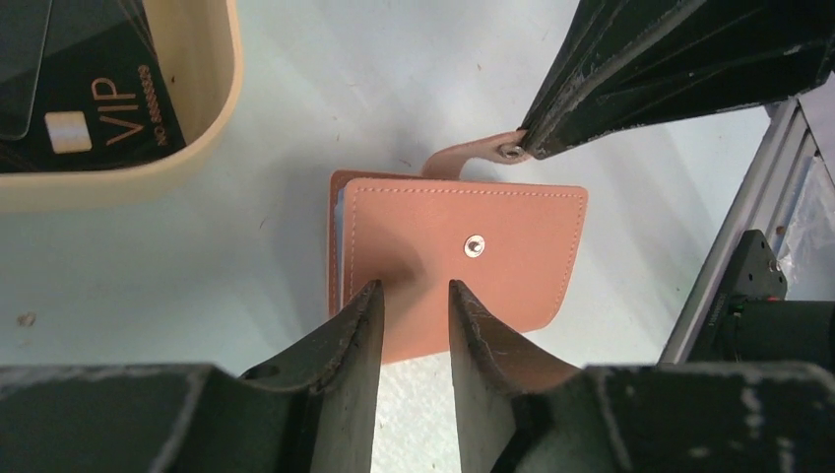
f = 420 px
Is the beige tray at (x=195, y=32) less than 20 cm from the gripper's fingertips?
yes
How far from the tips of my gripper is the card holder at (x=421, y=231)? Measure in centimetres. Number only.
2.1
